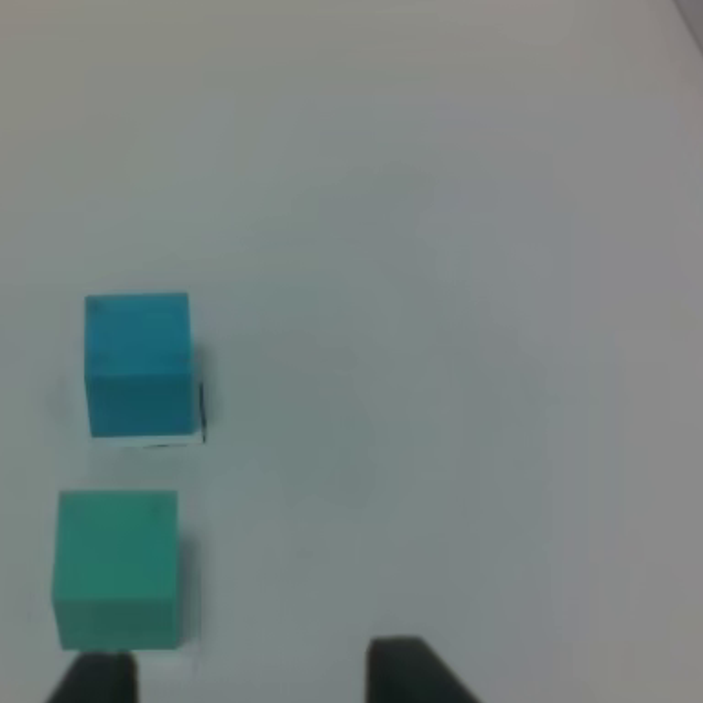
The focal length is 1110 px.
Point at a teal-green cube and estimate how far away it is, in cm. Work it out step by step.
Location: (118, 581)
Edge pixels: (55, 571), (178, 571)
Span in pixels = 178 - 55 = 123 px
Actual span ~ 4.0 cm
Distance = focal length * actual span / span in pixels = 1110 * 4.0 / 123 = 36.1 cm
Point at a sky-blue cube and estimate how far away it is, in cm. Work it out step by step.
Location: (138, 343)
Edge pixels: (137, 296), (141, 437)
Span in pixels = sqrt((141 - 137)**2 + (437 - 296)**2) = 141 px
Actual span ~ 5.5 cm
Distance = focal length * actual span / span in pixels = 1110 * 5.5 / 141 = 43.3 cm
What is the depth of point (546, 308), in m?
0.491
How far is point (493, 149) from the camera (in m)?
0.558
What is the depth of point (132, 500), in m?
0.377
